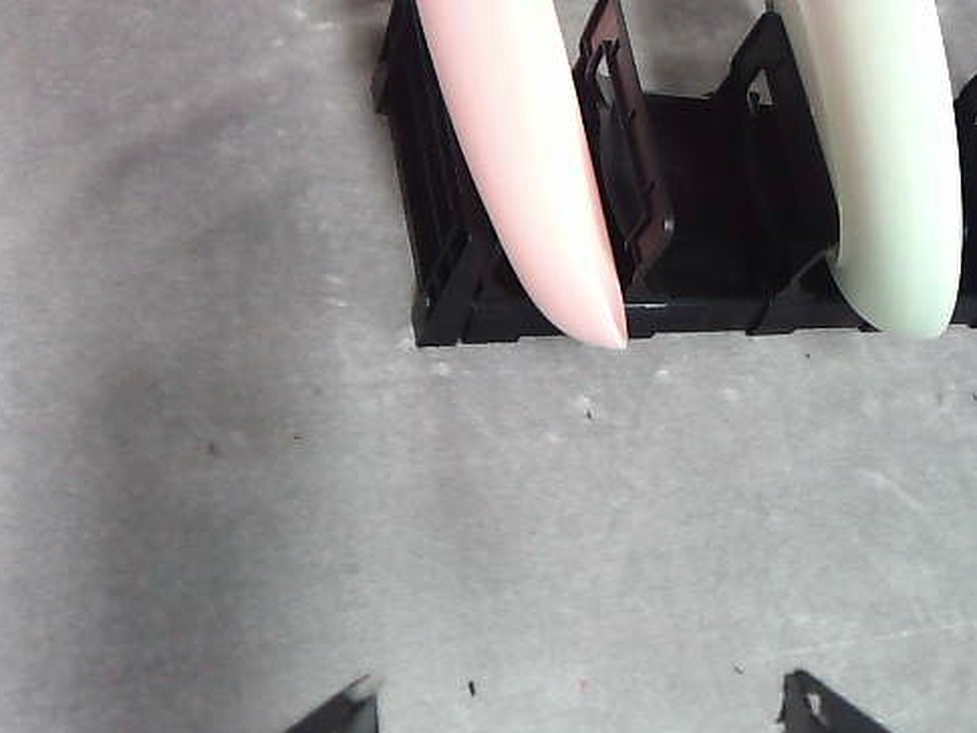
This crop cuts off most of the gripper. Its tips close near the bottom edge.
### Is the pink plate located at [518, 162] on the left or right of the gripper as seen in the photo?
left

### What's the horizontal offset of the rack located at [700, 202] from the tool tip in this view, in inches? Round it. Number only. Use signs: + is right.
2

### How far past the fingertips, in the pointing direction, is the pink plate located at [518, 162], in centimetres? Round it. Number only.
16

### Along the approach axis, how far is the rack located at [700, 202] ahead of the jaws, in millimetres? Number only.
334

